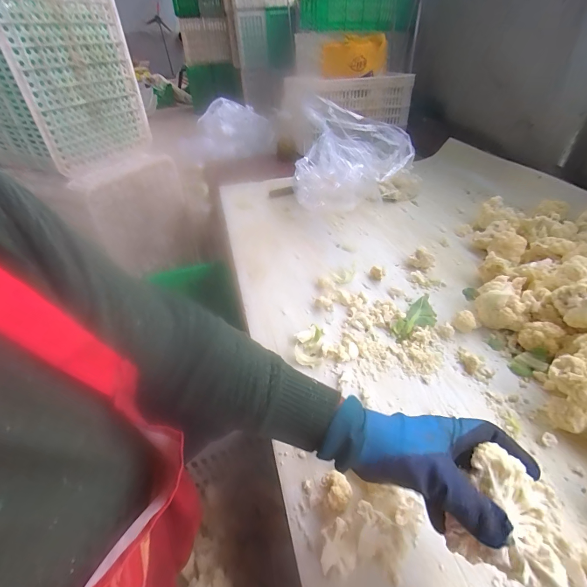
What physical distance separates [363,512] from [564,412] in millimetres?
316

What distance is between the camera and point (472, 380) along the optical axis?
55.9 centimetres

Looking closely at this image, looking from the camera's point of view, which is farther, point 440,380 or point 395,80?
point 395,80

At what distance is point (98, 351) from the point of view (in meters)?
0.221

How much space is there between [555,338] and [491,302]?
0.375 feet

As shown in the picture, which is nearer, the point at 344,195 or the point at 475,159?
the point at 344,195

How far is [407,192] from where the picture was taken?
3.756 feet

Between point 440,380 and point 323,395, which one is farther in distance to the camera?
point 440,380

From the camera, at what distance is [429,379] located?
22.41 inches

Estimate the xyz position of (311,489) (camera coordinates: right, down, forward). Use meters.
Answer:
(0.024, 0.254, 0.429)

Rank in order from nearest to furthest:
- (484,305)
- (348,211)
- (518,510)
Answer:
(518,510) → (484,305) → (348,211)

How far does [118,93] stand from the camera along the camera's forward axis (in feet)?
3.361

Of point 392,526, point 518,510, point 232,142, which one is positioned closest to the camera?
point 518,510

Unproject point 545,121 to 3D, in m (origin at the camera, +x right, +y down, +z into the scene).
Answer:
(0.848, -0.579, 1.114)

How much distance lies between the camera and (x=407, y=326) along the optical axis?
653 mm

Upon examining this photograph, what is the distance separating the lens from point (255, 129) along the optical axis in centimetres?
175.5

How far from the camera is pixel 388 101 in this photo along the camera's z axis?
1432 mm

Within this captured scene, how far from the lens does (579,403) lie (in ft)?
1.467

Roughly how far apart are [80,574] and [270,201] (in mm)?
1178

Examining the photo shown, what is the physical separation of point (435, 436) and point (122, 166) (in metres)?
1.199

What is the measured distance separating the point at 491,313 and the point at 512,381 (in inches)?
5.39

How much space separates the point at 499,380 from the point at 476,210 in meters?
0.598

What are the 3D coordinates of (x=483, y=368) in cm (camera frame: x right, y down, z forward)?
(32.6, 12.8, 56.8)
